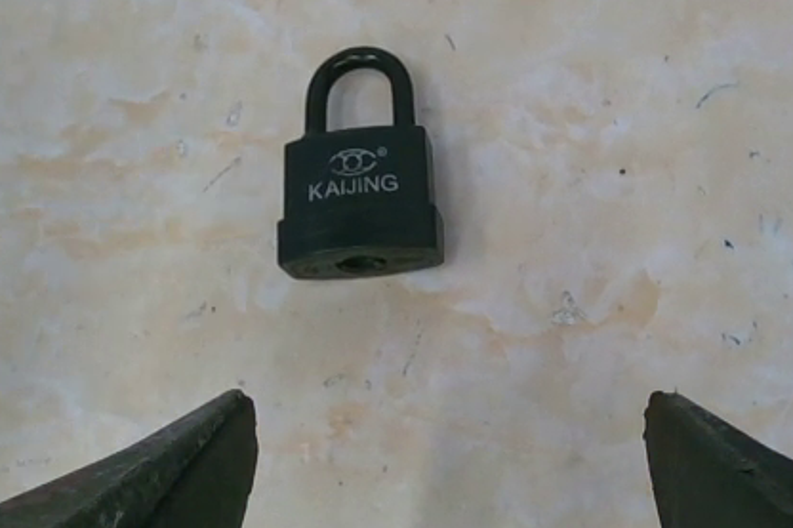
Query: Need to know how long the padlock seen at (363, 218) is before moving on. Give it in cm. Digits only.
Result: 8.9
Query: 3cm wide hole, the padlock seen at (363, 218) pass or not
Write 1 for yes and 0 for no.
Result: 0
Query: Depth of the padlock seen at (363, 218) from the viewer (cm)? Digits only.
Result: 25.3
